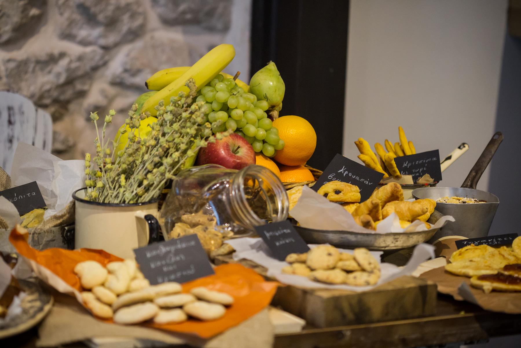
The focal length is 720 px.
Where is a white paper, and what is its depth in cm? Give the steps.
Pixel: (276, 266)
Edges: (234, 259), (432, 257)
Apparent span = √((432 − 234)² + (259 − 257)²) = 198 px
Actual span ≈ 31.5 cm
Distance from the camera = focal length × actual span / apparent span = 720 × 31.5 / 198 = 114.5 cm
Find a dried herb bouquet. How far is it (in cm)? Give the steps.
Pixel: (147, 150)
Edges: (85, 197), (201, 112)
Apparent span = √((201 − 85)² + (197 − 112)²) = 144 px
Actual span ≈ 26.7 cm
Distance from the camera = focal length × actual span / apparent span = 720 × 26.7 / 144 = 133.5 cm
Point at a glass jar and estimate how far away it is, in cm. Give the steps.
Pixel: (226, 197)
Edges: (165, 199), (287, 197)
Apparent span = √((287 − 165)² + (199 − 197)²) = 122 px
Actual span ≈ 21.8 cm
Distance from the camera = focal length × actual span / apparent span = 720 × 21.8 / 122 = 128.7 cm
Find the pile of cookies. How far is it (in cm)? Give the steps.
Pixel: (144, 297)
Edges: (80, 283), (225, 311)
Apparent span = √((225 − 80)² + (311 − 283)²) = 148 px
Actual span ≈ 21.4 cm
Distance from the camera = focal length × actual span / apparent span = 720 × 21.4 / 148 = 104.1 cm
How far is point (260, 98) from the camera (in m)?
1.59
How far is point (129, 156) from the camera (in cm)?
132.3
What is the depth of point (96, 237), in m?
1.25
